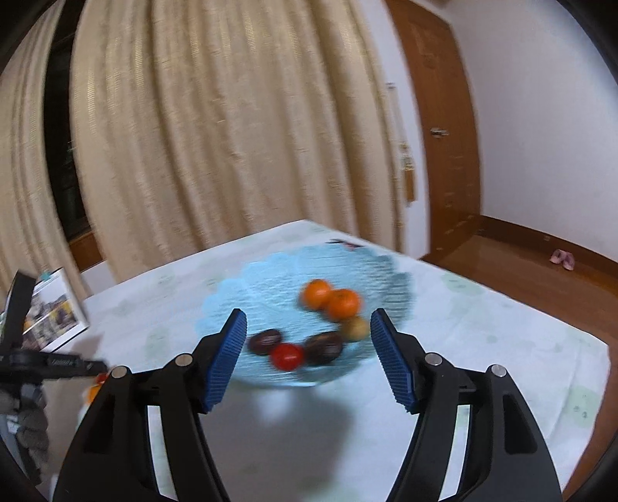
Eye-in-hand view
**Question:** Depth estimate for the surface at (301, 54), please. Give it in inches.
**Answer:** Roughly 25.8 in.

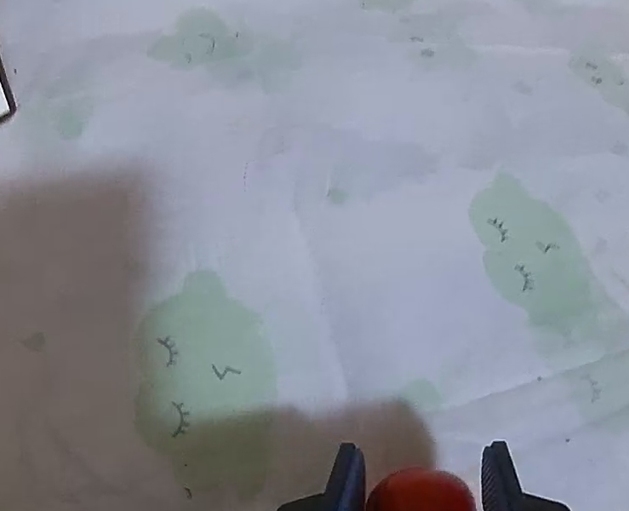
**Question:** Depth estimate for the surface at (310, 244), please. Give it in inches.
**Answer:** Roughly 7.1 in.

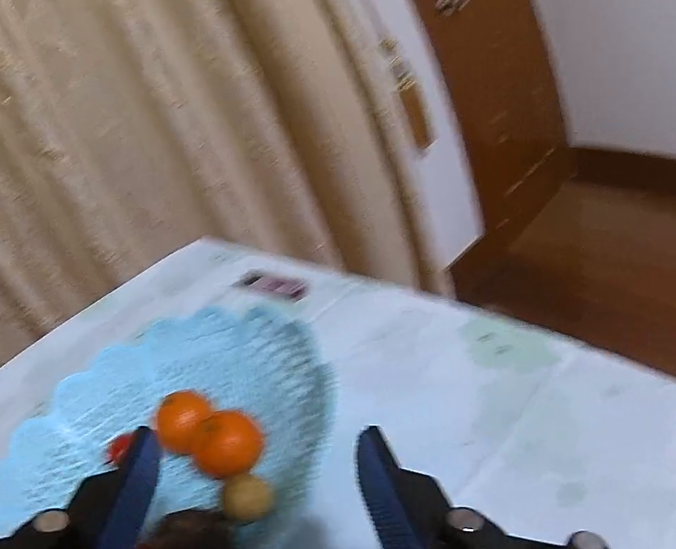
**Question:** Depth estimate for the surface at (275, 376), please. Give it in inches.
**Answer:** Roughly 9.2 in.

